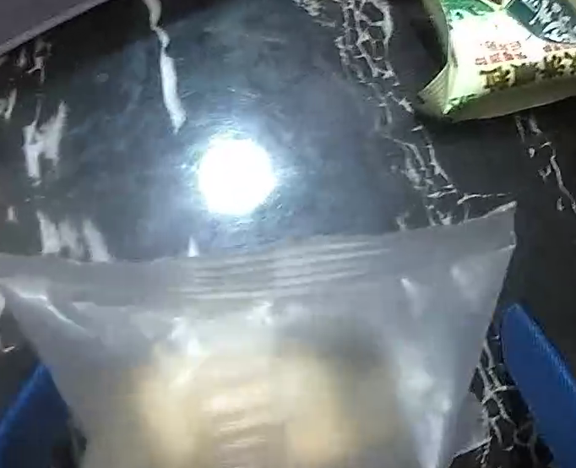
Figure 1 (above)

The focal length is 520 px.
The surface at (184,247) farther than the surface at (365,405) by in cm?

About 3.8 cm further away.

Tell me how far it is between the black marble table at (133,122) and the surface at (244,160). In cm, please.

3.5 cm or so.

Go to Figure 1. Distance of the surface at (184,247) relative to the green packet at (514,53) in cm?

10.2 cm

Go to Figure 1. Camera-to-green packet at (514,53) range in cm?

12.6 cm or so.

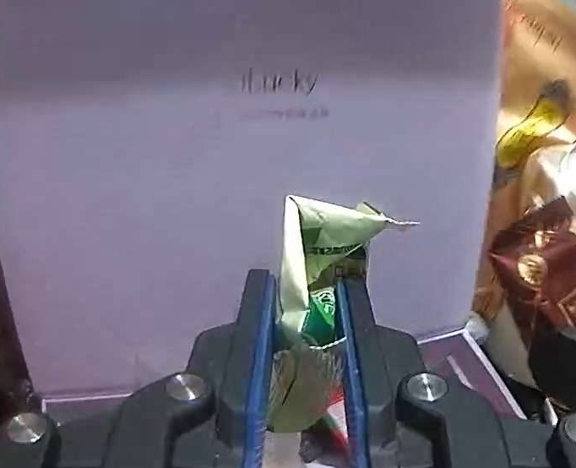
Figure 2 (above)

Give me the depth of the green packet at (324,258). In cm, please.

It's 12.1 cm away.

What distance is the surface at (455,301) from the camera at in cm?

It's about 26.2 cm away.

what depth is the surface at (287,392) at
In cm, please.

Maybe 13.2 cm.

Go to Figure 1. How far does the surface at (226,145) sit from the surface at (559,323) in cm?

roughly 9.9 cm

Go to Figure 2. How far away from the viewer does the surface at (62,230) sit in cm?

Looks like 18.4 cm.

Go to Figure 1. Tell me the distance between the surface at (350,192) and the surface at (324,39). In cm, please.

Straight line: 5.3 cm.

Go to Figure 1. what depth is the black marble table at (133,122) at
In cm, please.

The black marble table at (133,122) sits about 14.1 cm away.

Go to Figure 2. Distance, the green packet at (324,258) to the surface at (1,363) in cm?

Approximately 19.1 cm.

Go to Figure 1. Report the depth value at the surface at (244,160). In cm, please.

13.6 cm.

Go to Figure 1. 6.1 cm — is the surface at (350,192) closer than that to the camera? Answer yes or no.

no

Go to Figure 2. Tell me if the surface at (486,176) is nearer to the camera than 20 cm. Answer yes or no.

no

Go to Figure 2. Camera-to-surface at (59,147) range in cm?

About 17.3 cm from the camera.

